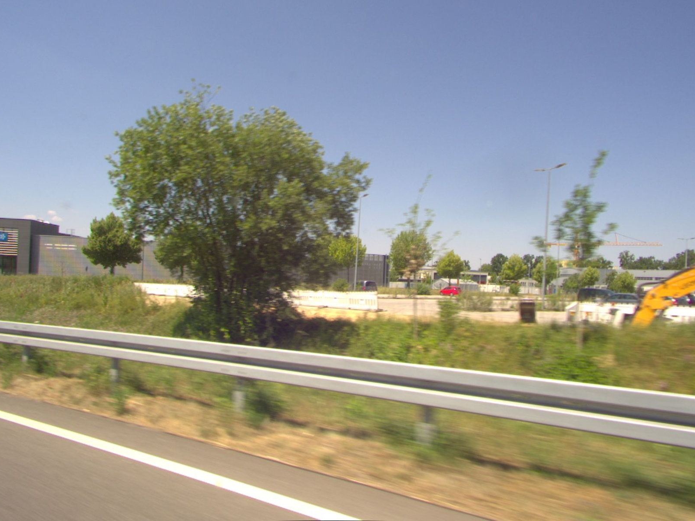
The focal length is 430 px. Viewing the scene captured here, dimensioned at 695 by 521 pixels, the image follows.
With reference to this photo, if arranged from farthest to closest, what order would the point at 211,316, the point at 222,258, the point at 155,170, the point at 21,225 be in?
the point at 21,225 → the point at 222,258 → the point at 211,316 → the point at 155,170

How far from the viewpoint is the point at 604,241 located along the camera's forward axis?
11454 mm

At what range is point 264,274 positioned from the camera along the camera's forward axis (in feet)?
48.8

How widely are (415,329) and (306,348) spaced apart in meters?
3.38

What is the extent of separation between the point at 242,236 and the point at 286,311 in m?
2.63

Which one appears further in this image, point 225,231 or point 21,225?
point 21,225

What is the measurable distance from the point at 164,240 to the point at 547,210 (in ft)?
93.3

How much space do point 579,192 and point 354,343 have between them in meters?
7.15

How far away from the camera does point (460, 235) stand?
12718 millimetres

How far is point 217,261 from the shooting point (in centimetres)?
1419

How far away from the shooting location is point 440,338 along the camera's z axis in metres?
12.2

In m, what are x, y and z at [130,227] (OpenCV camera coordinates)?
(-7.35, -1.06, 14.12)

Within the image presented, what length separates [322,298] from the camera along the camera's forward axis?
2877 cm

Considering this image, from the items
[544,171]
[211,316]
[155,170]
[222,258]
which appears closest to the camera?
[155,170]

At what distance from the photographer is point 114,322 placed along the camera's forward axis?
682 inches

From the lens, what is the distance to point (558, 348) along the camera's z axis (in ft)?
33.5

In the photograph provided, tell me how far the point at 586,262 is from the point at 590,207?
1564 mm

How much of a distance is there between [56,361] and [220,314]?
6.55 meters

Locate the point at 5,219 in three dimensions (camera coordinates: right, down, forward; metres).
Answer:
(-62.29, -7.16, 75.16)

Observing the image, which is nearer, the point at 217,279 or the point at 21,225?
the point at 217,279

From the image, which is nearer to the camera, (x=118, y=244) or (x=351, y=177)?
(x=351, y=177)

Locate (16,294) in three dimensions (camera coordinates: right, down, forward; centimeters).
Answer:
(-1811, 179, 2252)

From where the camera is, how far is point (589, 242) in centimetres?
1036
